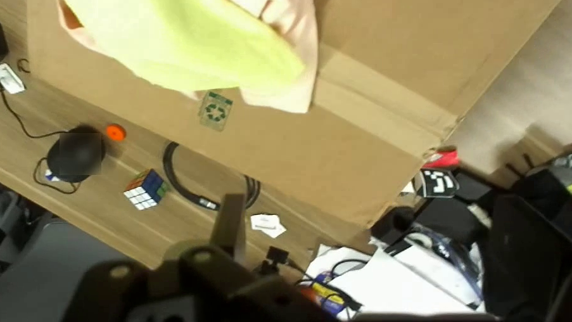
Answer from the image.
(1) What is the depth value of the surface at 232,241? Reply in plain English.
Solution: The surface at 232,241 sits about 12.6 centimeters away.
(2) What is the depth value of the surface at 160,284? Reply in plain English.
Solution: The surface at 160,284 sits about 11.3 centimeters away.
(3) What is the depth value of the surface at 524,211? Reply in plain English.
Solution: The surface at 524,211 sits about 14.3 centimeters away.
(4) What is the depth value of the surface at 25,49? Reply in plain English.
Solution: The surface at 25,49 sits about 92.4 centimeters away.
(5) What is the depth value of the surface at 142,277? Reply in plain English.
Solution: The surface at 142,277 sits about 10.8 centimeters away.
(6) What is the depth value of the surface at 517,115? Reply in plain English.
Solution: The surface at 517,115 sits about 73.6 centimeters away.
